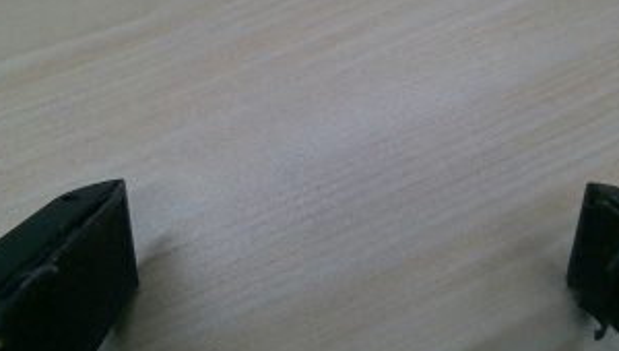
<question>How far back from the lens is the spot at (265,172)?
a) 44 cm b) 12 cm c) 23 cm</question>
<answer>b</answer>
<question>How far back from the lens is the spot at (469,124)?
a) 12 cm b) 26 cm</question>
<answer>a</answer>
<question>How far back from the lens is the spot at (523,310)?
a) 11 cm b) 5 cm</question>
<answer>a</answer>
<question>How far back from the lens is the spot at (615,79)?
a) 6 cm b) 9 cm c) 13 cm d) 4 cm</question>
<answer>c</answer>
